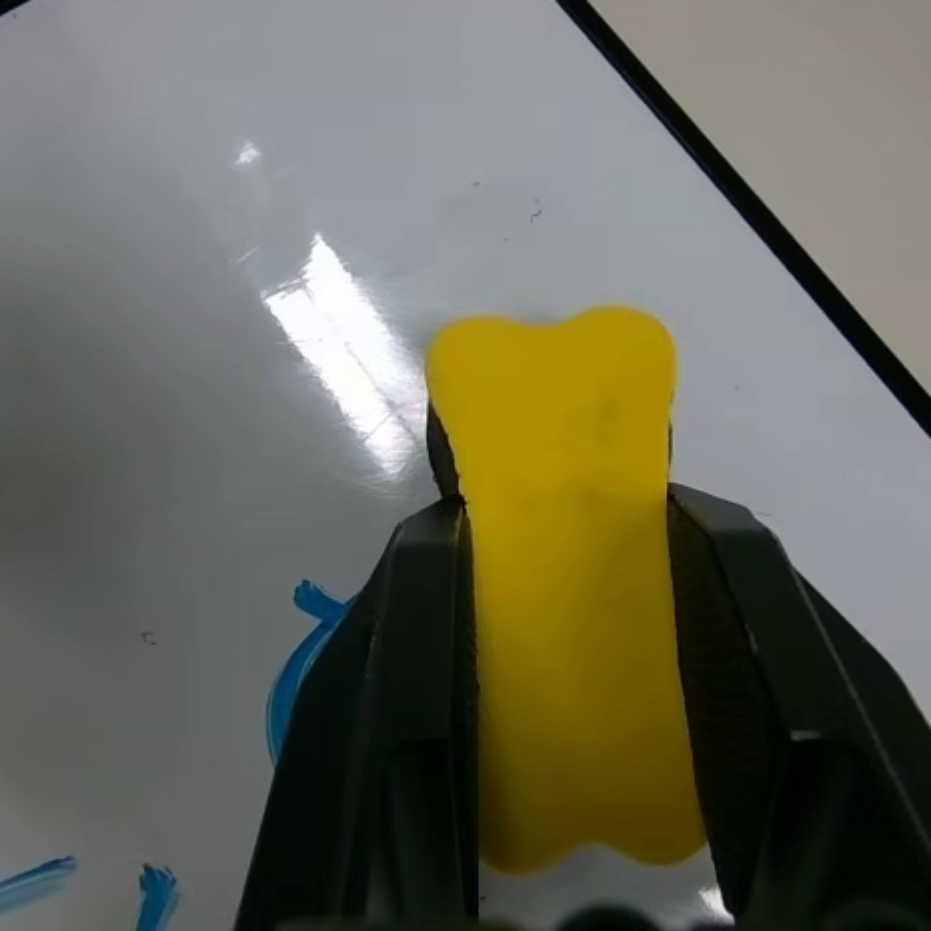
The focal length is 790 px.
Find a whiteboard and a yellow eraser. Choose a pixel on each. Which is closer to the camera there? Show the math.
Whiteboard: pixel (181, 211), depth ≈ 12.2 cm
Yellow eraser: pixel (553, 411), depth ≈ 9.5 cm
Depths: 9.5 < 12.2
Closer: yellow eraser
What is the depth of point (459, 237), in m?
0.125
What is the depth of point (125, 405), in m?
0.115
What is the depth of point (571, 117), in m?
0.131
